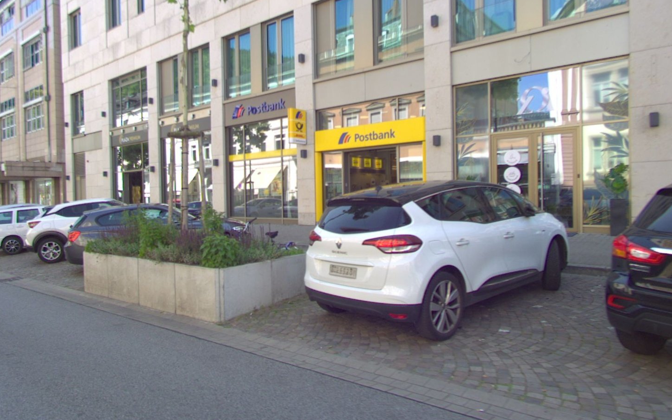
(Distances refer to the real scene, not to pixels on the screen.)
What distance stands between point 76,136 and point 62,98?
294 cm

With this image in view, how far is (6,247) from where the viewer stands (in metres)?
13.6

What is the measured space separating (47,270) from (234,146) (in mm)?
9857

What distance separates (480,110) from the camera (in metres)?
13.0

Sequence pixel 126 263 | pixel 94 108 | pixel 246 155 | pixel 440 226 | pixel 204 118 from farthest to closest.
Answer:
1. pixel 94 108
2. pixel 204 118
3. pixel 246 155
4. pixel 126 263
5. pixel 440 226

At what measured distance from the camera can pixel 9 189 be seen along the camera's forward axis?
115 ft

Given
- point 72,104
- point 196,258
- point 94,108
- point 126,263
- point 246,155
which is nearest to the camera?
point 196,258

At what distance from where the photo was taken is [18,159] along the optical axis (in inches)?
1264

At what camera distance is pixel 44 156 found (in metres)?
29.3

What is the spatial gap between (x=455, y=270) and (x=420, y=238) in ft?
2.52

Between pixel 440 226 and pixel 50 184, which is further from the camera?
pixel 50 184

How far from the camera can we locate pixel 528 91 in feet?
40.1

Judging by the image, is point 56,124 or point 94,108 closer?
point 94,108

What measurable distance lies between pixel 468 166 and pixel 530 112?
2.05m

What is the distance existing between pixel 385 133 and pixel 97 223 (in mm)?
8554

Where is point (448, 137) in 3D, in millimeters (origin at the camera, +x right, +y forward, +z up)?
(3116, 13232, 1982)

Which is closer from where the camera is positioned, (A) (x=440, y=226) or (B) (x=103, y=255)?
(A) (x=440, y=226)

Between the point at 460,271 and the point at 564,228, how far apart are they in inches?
95.2

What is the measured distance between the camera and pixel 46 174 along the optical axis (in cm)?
2777

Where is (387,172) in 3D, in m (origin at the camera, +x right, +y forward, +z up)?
(2.61, 24.10, 1.88)

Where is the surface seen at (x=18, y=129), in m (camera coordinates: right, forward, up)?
(-23.53, 32.06, 5.81)

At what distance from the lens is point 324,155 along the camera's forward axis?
53.6 ft

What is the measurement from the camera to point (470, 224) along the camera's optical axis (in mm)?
5436
